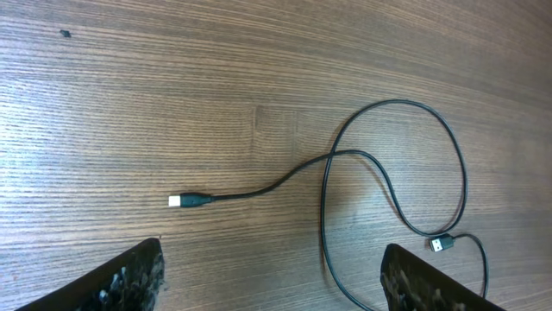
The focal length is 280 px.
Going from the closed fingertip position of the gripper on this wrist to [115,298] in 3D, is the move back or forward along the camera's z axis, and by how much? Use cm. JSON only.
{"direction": "back", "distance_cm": 2.6}

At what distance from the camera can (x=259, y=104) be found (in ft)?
0.732

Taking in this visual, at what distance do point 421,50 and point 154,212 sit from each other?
0.305m

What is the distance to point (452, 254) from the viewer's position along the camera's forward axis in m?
0.322

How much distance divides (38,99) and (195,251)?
0.138 metres

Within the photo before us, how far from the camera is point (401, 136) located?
11.33 inches

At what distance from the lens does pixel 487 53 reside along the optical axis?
351 mm

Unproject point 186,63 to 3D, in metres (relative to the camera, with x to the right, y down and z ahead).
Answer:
(-0.064, -0.066, 0.200)

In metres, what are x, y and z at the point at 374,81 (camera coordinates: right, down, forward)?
(0.096, -0.073, 0.273)

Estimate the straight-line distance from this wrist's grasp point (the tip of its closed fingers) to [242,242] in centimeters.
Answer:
12.9

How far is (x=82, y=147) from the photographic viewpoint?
0.571 ft

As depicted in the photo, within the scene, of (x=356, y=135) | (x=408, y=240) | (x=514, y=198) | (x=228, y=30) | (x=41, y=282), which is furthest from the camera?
(x=514, y=198)

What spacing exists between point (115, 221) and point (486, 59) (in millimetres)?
441

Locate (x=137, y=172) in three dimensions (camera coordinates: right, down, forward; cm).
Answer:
(-9.3, 1.1, 18.7)

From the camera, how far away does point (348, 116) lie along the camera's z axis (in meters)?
0.259

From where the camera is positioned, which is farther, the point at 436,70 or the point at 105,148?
the point at 436,70

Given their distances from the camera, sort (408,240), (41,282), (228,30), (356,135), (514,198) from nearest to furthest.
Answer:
(41,282) < (228,30) < (356,135) < (408,240) < (514,198)

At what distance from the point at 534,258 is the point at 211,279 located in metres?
0.463

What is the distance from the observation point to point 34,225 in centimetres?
16.4

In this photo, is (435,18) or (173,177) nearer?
(173,177)

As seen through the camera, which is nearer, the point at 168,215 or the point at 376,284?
the point at 168,215

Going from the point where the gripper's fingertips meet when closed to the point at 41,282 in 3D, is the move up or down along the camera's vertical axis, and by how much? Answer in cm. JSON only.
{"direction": "down", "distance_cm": 4.1}

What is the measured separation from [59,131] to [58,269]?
0.084 meters

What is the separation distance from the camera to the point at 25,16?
0.163 m

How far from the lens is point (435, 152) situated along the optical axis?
0.309m

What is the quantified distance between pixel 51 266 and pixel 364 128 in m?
0.259

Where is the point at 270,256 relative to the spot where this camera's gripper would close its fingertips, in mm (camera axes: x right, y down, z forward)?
(-4, 47, 132)
